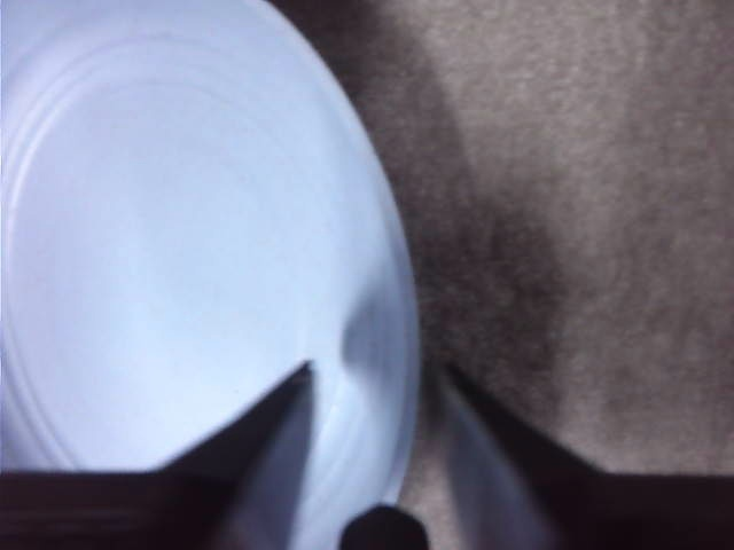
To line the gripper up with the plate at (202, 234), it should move 5.2cm to the left and 2.7cm up.
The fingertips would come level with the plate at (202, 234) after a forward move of 4.4cm.
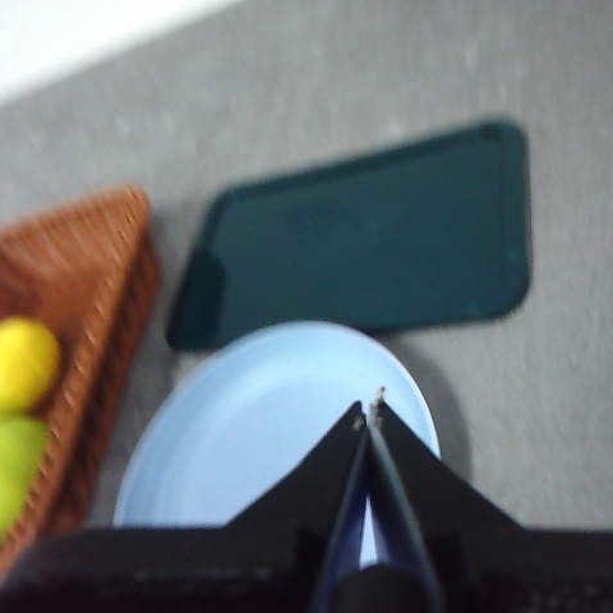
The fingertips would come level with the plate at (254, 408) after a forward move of 21.8cm.
